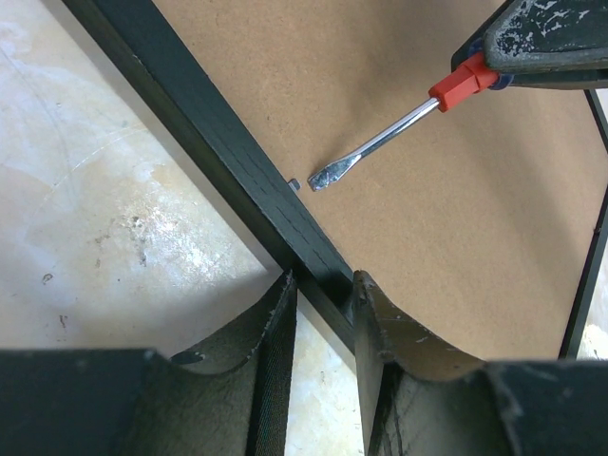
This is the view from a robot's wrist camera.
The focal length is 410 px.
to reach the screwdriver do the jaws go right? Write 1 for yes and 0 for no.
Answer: 1
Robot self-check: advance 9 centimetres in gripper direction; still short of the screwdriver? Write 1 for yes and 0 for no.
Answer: 0
